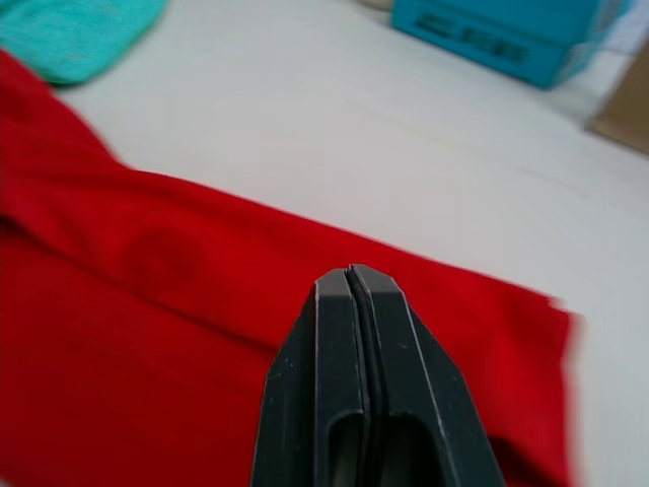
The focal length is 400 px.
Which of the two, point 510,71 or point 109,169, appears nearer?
point 109,169

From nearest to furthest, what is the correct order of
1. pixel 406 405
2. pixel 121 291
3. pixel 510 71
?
pixel 406 405 < pixel 121 291 < pixel 510 71

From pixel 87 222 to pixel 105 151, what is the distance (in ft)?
0.228

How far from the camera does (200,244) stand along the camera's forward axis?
213 mm

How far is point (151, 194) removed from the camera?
0.777 ft

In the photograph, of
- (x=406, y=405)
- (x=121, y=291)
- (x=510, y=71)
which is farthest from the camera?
(x=510, y=71)

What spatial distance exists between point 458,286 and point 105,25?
0.416 metres

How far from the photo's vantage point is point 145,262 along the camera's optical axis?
7.89 inches

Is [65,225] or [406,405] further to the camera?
[65,225]

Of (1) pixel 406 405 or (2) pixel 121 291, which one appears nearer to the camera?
(1) pixel 406 405

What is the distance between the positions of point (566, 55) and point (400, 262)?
0.353 m

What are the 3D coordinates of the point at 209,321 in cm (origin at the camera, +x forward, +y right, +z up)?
(17.9, -5.2, -3.7)

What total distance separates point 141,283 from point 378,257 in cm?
12.5

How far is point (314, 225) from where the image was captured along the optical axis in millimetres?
235

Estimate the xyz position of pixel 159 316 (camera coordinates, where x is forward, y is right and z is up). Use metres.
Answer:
(0.182, -0.076, -0.035)

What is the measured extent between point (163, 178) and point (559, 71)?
42.8cm

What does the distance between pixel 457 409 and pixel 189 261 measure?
171mm

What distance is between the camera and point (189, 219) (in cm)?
22.6

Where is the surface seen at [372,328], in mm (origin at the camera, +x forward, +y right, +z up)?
(67, 8, -15)

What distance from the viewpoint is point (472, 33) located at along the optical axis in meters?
0.465

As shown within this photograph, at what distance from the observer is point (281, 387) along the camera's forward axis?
0.060m

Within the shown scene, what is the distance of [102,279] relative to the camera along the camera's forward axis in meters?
0.194

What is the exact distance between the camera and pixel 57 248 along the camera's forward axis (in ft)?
0.665
